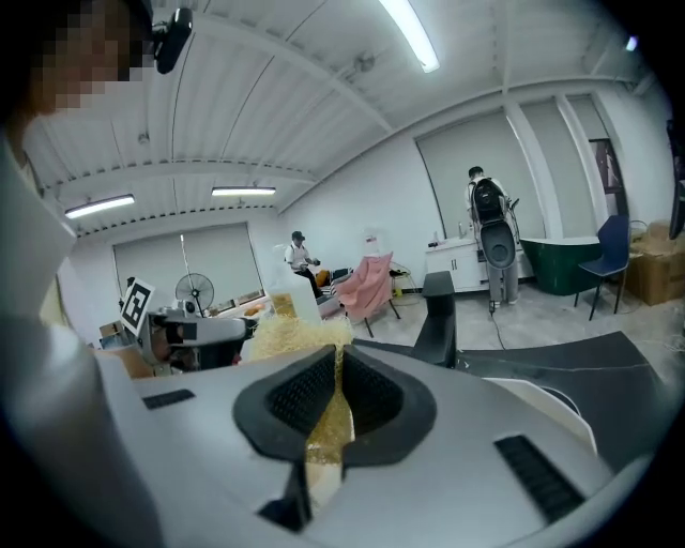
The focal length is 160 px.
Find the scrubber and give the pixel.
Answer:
(284, 337)

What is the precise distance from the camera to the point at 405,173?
241.9cm

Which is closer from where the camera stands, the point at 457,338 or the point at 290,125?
the point at 457,338

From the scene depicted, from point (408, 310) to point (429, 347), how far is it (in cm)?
221.8

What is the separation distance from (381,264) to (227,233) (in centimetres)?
401.2

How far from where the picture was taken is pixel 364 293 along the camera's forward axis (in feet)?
6.028

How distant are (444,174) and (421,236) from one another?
1071 mm

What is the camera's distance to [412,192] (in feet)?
7.986

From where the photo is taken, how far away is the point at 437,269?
1973 mm

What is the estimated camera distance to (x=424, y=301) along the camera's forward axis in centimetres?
231.0

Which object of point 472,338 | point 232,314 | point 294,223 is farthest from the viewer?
point 294,223

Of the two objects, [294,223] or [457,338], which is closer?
[457,338]

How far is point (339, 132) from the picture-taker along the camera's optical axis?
2163 mm

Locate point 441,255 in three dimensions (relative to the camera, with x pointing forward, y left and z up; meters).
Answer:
(1.904, -1.292, 0.165)

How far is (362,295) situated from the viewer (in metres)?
1.820

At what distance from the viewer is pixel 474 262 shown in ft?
5.507

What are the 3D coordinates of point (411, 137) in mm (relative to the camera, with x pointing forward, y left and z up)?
(2169, -1175, 2206)

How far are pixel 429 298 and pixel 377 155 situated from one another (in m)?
3.224
